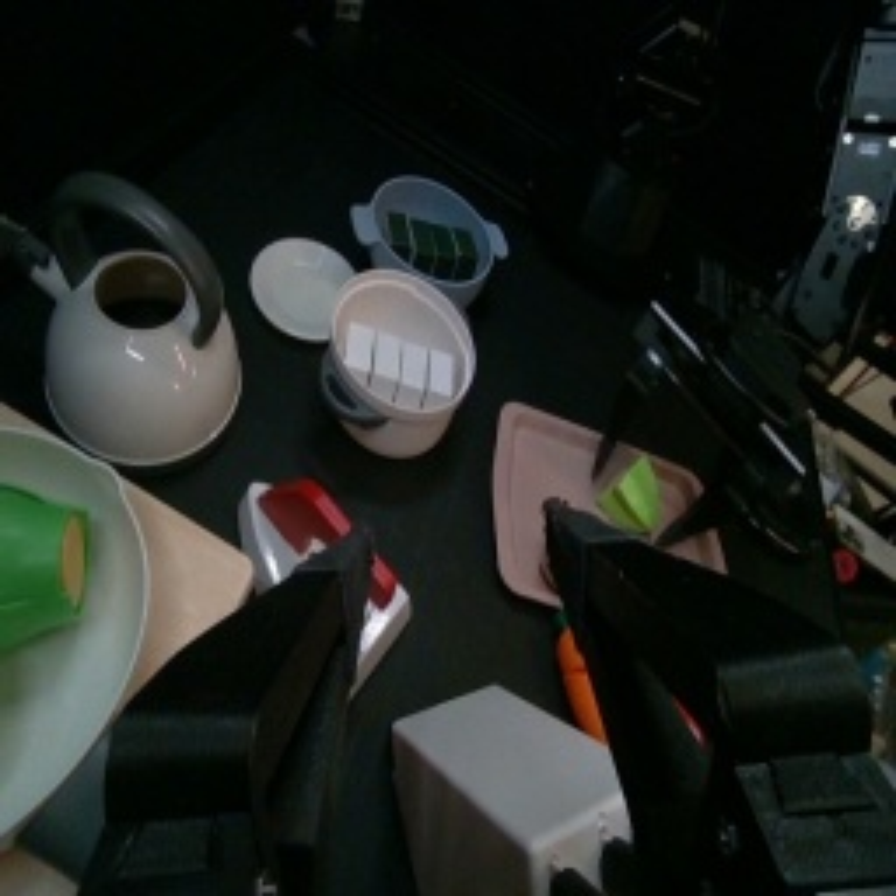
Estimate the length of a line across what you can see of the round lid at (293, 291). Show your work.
True size ≈ 7.9 cm
Endpoints: (280, 325), (313, 240)
Size in pixels = √((313 − 280)² + (325 − 240)²) = 91 px
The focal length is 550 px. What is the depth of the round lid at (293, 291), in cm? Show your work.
Distance from the camera = focal length × true size ÷ size in pixels = 550 × 7.9 ÷ 91 = 47.7 cm
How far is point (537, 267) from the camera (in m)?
0.593
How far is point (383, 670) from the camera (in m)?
0.341
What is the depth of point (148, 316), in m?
0.363
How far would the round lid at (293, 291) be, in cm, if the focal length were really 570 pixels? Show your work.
Distance from the camera = focal length × true size ÷ size in pixels = 570 × 7.9 ÷ 91 = 49.5 cm
